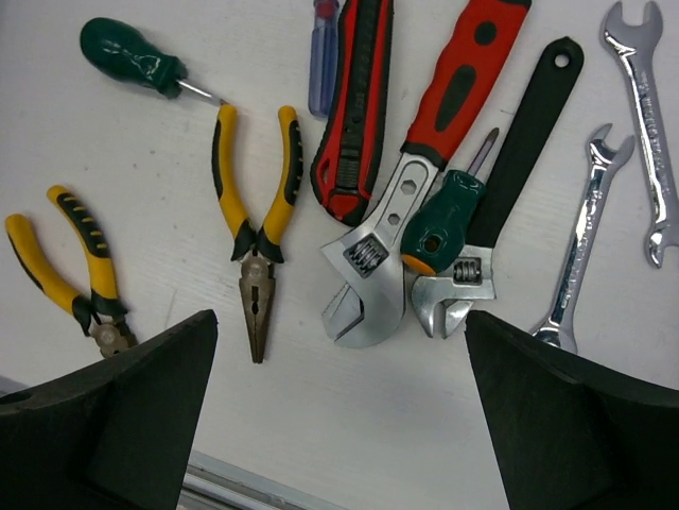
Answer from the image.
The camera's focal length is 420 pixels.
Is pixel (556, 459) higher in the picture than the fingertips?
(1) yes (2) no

2

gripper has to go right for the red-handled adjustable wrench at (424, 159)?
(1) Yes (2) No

1

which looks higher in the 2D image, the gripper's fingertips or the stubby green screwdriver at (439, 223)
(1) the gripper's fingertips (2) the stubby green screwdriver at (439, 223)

2

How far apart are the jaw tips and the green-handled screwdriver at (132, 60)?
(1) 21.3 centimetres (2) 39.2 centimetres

1

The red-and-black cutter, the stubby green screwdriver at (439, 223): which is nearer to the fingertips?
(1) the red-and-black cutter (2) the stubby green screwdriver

2

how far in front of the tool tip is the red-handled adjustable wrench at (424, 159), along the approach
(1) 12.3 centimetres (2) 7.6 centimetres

1

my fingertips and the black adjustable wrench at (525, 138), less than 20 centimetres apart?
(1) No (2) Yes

2

